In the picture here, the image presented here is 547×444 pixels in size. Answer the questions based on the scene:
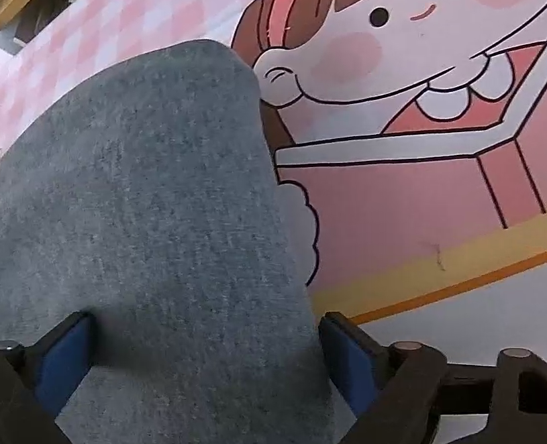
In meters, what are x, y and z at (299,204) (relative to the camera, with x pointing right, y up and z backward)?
(0.010, 0.007, -0.190)

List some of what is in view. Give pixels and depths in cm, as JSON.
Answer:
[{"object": "tablecloth", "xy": [490, 56], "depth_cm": 16.1}]

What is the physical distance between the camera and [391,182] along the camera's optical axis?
0.558 ft

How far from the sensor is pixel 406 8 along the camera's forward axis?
188 mm

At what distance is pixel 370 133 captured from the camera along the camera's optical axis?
181 millimetres

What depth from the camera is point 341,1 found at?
0.692 feet

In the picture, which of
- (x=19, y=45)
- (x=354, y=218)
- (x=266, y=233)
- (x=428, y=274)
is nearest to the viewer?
(x=266, y=233)

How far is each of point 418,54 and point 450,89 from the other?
2.2 cm

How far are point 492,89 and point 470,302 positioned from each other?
72mm

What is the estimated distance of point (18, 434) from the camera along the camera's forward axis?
0.192 ft

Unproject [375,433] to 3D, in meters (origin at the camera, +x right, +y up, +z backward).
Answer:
(0.015, -0.030, -0.065)

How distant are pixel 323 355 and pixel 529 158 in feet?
0.294

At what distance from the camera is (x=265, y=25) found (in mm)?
236

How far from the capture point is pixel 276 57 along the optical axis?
222 mm

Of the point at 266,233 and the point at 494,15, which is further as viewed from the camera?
the point at 494,15

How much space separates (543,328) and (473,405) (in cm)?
6.1

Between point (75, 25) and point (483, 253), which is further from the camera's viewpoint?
point (75, 25)

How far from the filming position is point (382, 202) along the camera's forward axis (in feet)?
0.556
